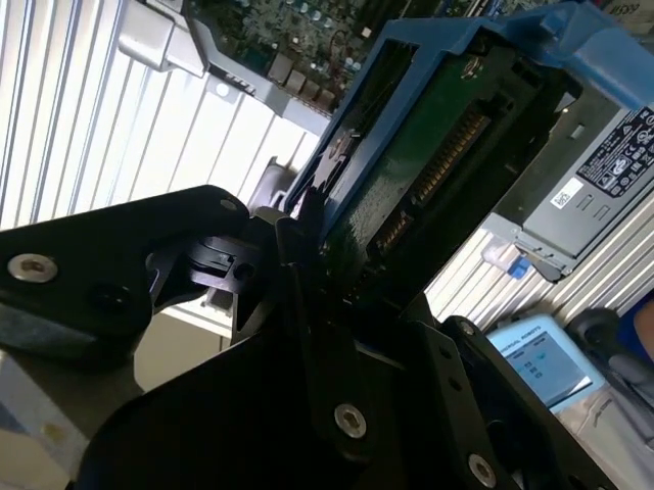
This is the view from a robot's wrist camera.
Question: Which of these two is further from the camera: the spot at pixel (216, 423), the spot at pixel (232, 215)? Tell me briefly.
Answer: My answer is the spot at pixel (232, 215).

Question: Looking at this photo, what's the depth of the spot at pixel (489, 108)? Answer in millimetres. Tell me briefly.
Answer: I'd say 91 millimeters.

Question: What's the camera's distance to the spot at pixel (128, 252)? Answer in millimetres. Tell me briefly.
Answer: 80 millimeters or so.

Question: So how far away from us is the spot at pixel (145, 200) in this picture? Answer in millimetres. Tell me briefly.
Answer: The depth is 96 millimeters.

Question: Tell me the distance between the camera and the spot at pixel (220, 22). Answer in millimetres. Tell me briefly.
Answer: I'd say 399 millimeters.

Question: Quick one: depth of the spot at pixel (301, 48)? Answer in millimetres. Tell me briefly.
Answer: It's about 410 millimeters away.

